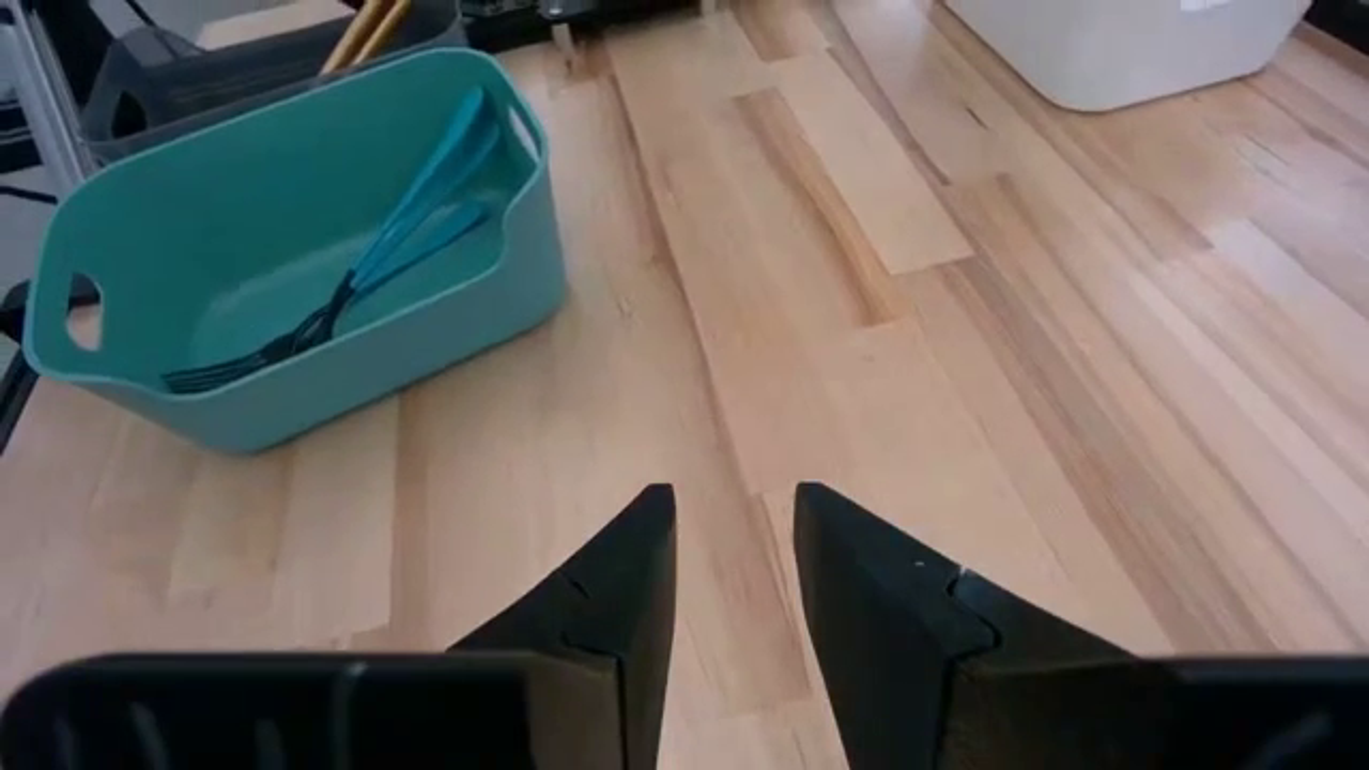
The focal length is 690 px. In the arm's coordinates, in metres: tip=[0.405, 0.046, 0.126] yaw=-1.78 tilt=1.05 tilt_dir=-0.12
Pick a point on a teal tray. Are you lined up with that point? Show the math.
Teal tray: pixel (217, 232)
Going straight down, the gripper lands at: (775, 725)
Gap right in the image ≈ -0.259 m
Gap up in the image ≈ 0.222 m
Image right, in the arm's axes = (cos(yaw), sin(yaw)) = (cos(-1.78), sin(-1.78)) = (-0.208, -0.978)
Image up, in the arm's axes = (-sin(yaw), cos(yaw)) = (0.978, -0.208)
Move = gap right · image right + gap up · image up = -0.259 · (-0.208, -0.978) + 0.222 · (0.978, -0.208) = (0.271, 0.207) m
New position = tip + move = (0.405, 0.046) + (0.271, 0.207) = (0.676, 0.253) m
Distance to move = √(0.271² + 0.207²) = 0.341 m
Lined up (within 0.02 m)? 0.341 ≥ 0.02, so no
